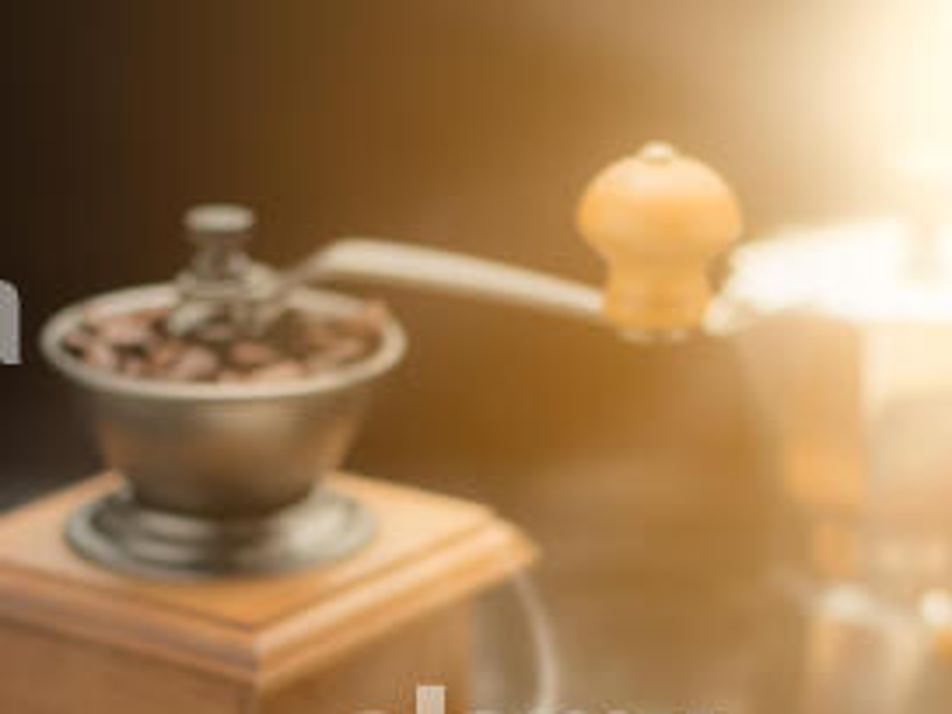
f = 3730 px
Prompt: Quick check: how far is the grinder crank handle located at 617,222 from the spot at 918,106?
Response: Around 42.0 centimetres

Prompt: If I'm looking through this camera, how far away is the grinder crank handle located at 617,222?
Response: Around 82.3 centimetres

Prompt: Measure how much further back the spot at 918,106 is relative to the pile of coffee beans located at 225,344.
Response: Around 32.2 centimetres

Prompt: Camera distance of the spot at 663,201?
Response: Around 81.7 centimetres

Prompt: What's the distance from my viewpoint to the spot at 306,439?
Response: Around 88.6 centimetres

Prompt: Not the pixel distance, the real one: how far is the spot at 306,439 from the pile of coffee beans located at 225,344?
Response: Around 3.2 centimetres

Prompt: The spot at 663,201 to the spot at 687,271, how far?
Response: Around 2.3 centimetres

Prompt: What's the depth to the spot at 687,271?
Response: Around 83.5 centimetres

